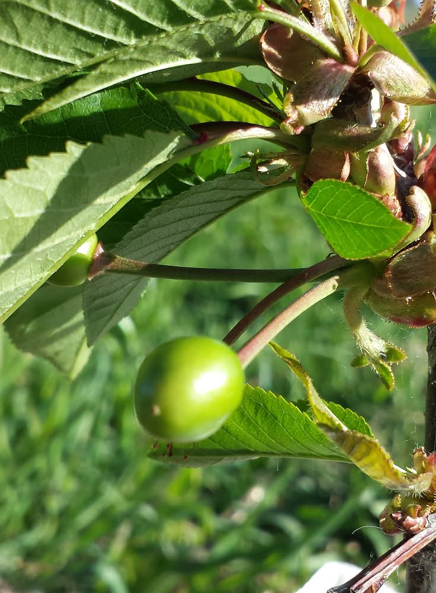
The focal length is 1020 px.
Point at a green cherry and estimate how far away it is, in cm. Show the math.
Location: (188, 388)
Edge pixels: (141, 425), (233, 351)
Apparent size = √((233 − 141)² + (425 − 351)²) = 118 px
Actual size ≈ 1.1 cm
Distance = focal length × actual size / apparent size = 1020 × 1.1 / 118 = 9.5 cm
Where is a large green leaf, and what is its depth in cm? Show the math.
Location: (260, 435)
Edge pixels: (148, 453), (364, 421)
Apparent size = √((364 − 148)² + (453 − 421)²) = 218 px
Actual size ≈ 2.7 cm
Distance = focal length × actual size / apparent size = 1020 × 2.7 / 218 = 12.6 cm
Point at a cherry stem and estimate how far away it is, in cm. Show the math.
Location: (189, 273)
Edge pixels: (93, 265), (336, 265)
Apparent size = 336 − 93 = 243 px
Actual size ≈ 2.7 cm
Distance = focal length × actual size / apparent size = 1020 × 2.7 / 243 = 11.3 cm
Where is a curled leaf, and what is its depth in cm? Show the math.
Location: (355, 439)
Edge pixels: (269, 344), (421, 491)
Apparent size = √((421 − 269)² + (491 − 344)²) = 211 px
Actual size ≈ 2.2 cm
Distance = focal length × actual size / apparent size = 1020 × 2.2 / 211 = 10.6 cm
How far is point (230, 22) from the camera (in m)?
0.105
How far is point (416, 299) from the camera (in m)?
0.118
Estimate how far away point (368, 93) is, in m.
0.114
